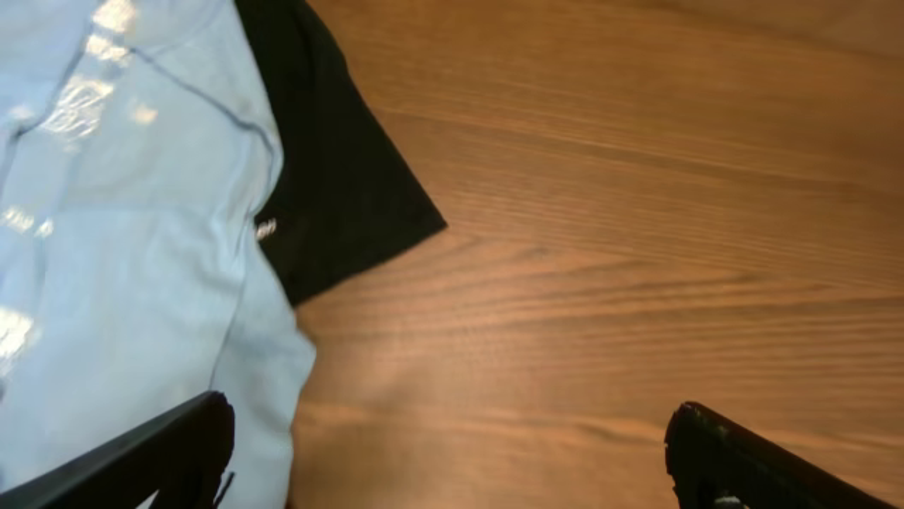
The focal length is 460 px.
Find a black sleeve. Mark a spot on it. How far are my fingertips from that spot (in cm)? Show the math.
Where the fingertips would meet: pixel (448, 418), depth: about 9.5 cm
Black sleeve: pixel (346, 178), depth: about 31.7 cm
Forward = object depth - fingertip depth = 31.7 - 9.5 = 22.2 cm
Right of the fingertips: about -7.3 cm
Down from the fingertips: about -8.7 cm
Total distance = sqrt(forward^2 + right^2 + down^2) = sqrt(22.2^2 + (-7.3)^2 + (-8.7)^2) = 24.9 cm
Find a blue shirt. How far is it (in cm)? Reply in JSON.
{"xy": [115, 212], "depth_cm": 25.0}
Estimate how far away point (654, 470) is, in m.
0.320
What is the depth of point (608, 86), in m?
0.391
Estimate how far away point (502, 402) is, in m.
0.311
